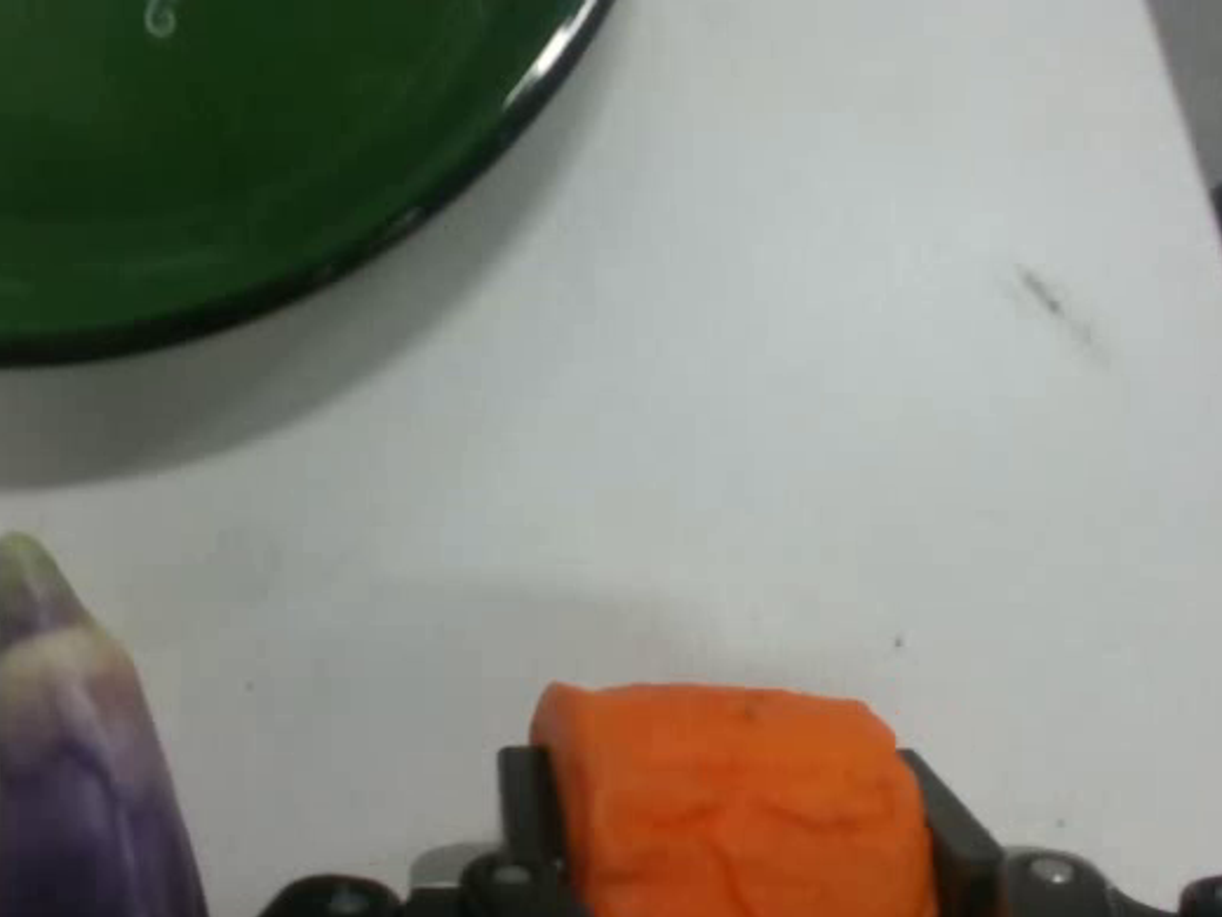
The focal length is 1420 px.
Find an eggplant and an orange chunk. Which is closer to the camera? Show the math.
Eggplant: pixel (83, 847), depth ≈ 23.3 cm
Orange chunk: pixel (746, 857), depth ≈ 14.8 cm
Compare the depths: 14.8 < 23.3
Closer to the camera: orange chunk
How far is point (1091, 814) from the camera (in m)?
0.239
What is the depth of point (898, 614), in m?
0.248
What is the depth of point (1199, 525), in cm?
24.8
